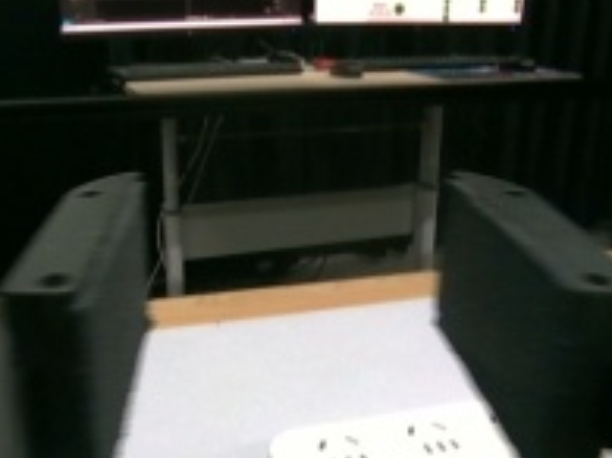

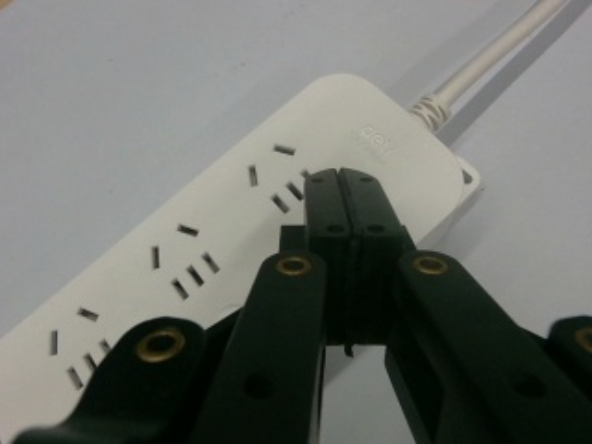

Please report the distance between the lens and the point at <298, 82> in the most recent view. 0.19 metres
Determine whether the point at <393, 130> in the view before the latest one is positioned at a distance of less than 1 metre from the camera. no
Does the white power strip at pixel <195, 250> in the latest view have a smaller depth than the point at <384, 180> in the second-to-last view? yes
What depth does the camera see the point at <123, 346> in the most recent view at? 0.06 metres
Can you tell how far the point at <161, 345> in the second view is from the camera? 0.06 metres
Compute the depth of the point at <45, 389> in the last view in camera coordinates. 0.13 metres
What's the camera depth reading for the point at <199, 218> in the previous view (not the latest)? 2.00 metres
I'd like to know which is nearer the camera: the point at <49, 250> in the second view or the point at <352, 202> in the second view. the point at <352, 202> in the second view
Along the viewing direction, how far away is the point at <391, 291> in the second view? 0.08 metres
